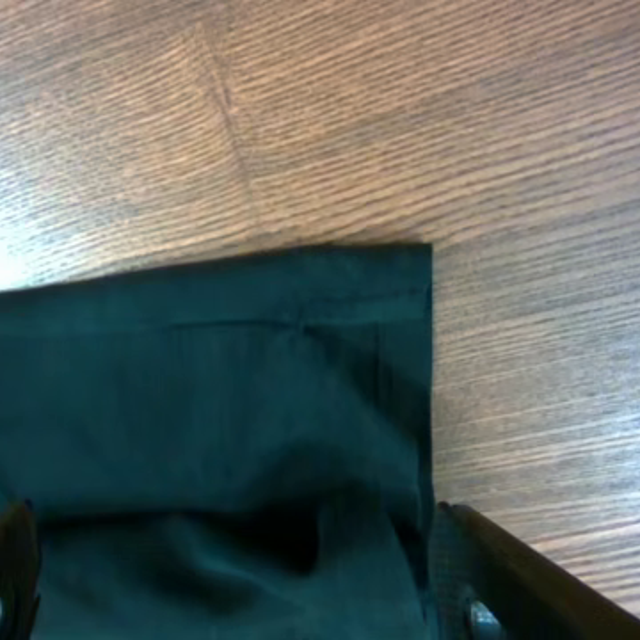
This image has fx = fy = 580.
| the dark fabric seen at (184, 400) axial distance ahead of gripper (cm) | 12.2 |
| sideways move to the dark fabric (cm; count left as positive) | 2.6 |
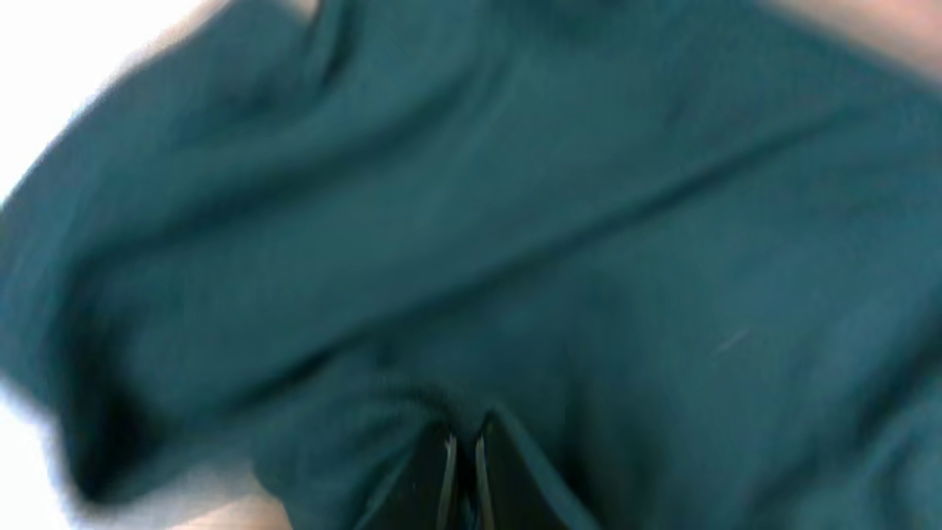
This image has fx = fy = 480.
| the dark fabric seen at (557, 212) axial distance ahead of gripper (cm) | 13.2 |
| sideways move to the dark fabric (cm; positive means left) | -3.9 |
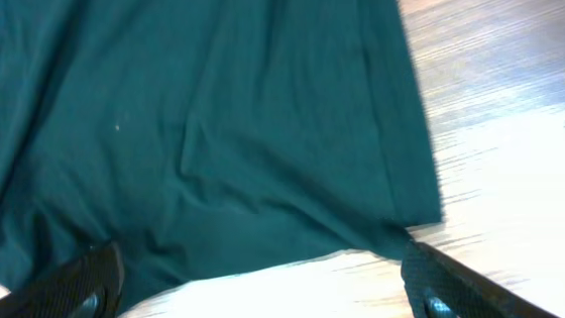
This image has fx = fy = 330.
| the dark fabric seen at (188, 120) axial distance ahead of gripper (cm) | 23.5 |
| sideways move to the dark fabric seen at (188, 120) (cm; count left as positive) | 8.3 |
